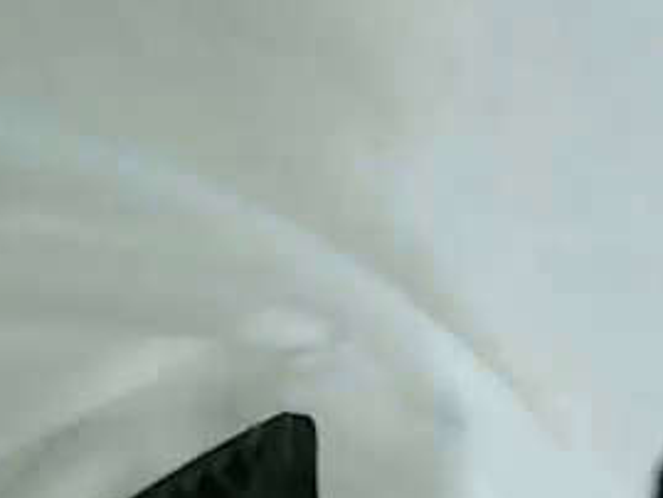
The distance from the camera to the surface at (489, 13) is 189 mm.
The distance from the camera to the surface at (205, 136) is 185 mm.
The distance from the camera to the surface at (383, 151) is 188 mm.
